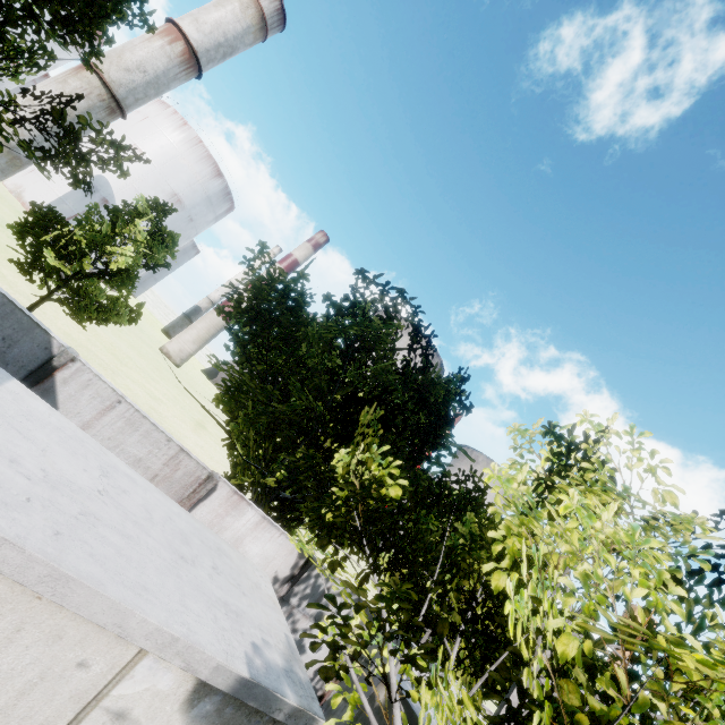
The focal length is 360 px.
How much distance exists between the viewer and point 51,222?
11.4 metres

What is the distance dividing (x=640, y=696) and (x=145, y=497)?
15.6ft

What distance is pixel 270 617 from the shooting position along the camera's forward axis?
425cm

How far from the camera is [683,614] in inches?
102

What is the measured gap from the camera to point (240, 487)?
9.57 meters

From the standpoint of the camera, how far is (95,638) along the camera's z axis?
2514mm

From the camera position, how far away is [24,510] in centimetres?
242

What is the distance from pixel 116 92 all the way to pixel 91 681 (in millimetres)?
55540

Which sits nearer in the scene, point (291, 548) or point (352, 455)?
point (352, 455)

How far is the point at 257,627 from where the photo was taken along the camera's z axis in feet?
12.5

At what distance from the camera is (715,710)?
2371mm

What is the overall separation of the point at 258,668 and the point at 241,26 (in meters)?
62.6

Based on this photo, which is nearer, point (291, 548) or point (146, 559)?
point (146, 559)

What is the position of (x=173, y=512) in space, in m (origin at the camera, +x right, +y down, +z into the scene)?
(-2.27, 1.81, 4.37)

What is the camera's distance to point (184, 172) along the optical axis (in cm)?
7612

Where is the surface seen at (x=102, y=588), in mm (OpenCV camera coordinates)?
(-1755, 1526, 2447)

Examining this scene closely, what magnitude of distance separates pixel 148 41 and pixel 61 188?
41.9m

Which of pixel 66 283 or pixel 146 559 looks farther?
pixel 66 283

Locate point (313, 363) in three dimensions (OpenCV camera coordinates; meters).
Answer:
(-1.45, 0.02, 10.63)

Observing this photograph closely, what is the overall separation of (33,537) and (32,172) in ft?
316

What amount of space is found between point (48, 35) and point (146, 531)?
1182 centimetres

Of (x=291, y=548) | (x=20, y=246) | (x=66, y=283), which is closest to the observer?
(x=291, y=548)

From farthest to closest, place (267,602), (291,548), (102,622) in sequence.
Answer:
(291,548) → (267,602) → (102,622)
